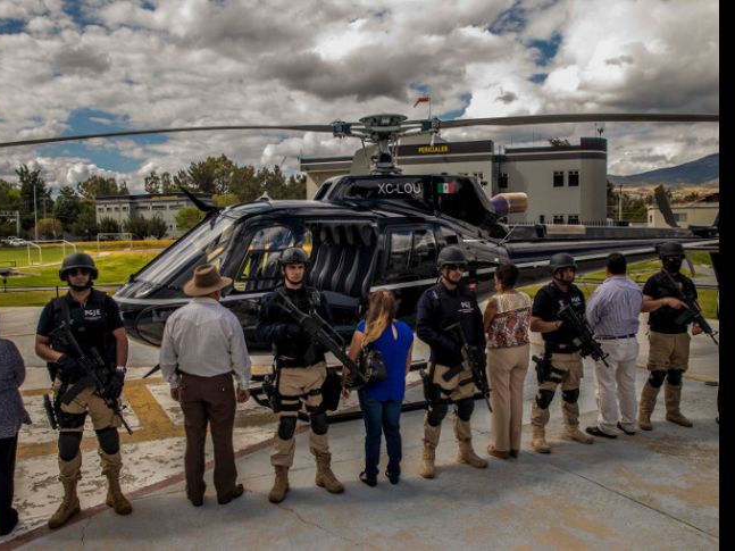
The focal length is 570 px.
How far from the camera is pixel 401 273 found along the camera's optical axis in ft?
23.3

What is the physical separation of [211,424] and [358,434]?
1939 millimetres

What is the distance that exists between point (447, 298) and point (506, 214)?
206 inches

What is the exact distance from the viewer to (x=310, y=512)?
4.24 metres

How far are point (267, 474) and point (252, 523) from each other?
33.0 inches

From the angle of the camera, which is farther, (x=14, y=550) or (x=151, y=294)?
(x=151, y=294)

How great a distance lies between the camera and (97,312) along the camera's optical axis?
4325 mm

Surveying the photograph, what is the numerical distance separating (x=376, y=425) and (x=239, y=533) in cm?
135

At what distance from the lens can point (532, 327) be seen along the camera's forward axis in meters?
5.47

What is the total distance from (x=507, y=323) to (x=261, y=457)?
2.56 meters

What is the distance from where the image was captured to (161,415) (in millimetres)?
6660

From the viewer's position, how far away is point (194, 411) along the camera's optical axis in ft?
14.3

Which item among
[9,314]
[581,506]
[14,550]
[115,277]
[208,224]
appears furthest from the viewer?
[115,277]

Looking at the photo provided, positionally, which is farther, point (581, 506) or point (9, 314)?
point (9, 314)

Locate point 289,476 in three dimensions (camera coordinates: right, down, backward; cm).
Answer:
(-67, 172, -489)

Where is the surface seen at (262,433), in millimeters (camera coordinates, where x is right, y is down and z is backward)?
(-1109, 1674, -6039)

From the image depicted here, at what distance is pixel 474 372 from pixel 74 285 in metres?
3.28

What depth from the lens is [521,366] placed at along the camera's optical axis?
5.26 m

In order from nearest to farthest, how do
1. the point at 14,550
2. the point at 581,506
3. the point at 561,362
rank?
the point at 14,550 < the point at 581,506 < the point at 561,362

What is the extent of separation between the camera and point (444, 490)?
463 cm

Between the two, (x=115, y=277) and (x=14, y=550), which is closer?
(x=14, y=550)

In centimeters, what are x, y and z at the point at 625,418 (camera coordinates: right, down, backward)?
(266, 148, -598)

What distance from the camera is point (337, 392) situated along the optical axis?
471cm
